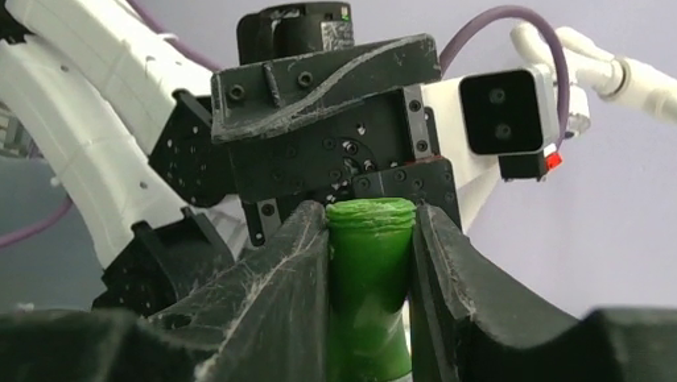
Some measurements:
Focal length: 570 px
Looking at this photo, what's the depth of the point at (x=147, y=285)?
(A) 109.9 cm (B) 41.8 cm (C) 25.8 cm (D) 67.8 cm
(B)
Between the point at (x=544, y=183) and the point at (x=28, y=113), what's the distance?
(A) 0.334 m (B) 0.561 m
(B)
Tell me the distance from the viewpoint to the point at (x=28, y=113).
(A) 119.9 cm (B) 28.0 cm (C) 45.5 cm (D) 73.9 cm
(C)
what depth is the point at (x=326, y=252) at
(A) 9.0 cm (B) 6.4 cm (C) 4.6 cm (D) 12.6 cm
(D)
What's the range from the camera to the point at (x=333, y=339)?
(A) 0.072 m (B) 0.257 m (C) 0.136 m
(C)
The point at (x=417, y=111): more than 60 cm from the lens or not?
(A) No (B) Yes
(A)
